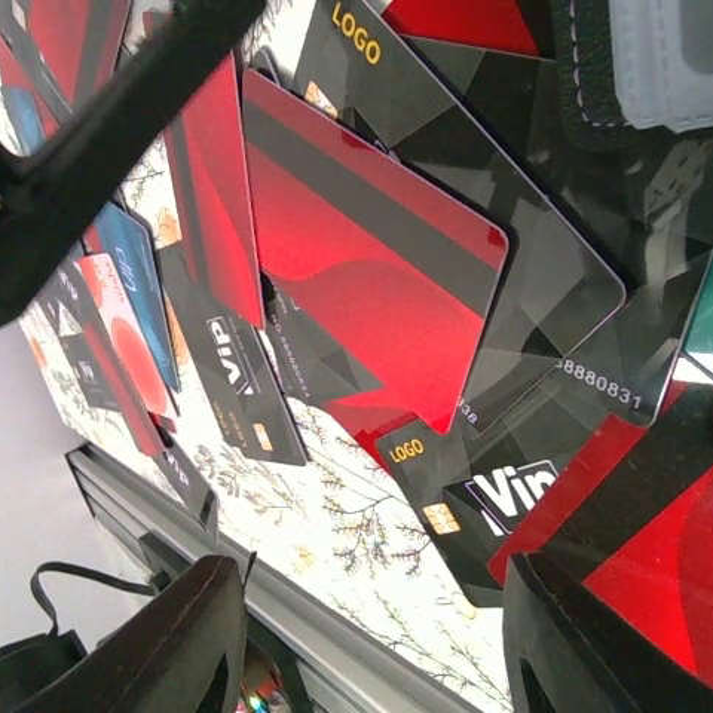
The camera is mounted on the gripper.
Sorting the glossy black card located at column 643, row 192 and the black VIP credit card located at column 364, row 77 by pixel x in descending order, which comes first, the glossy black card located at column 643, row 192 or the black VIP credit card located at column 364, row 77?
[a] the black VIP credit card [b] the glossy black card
[b] the glossy black card
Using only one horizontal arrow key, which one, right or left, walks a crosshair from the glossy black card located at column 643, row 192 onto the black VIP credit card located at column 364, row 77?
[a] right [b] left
[b] left
